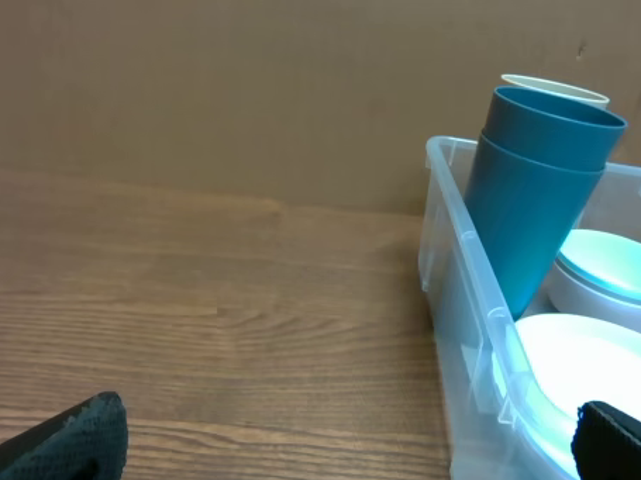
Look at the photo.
forward TCP travel left to the blue cup located at <564, 133> (inches): 8.5
end effector lateral offset to the blue cup located at <564, 133> (inches; count right as positive): 5.1
left or right from the jaws to the light blue plate located at <636, 273>: right
the light blue plate located at <636, 273> forward separation from fingertips along the gripper's pointing direction (inches): 11.6
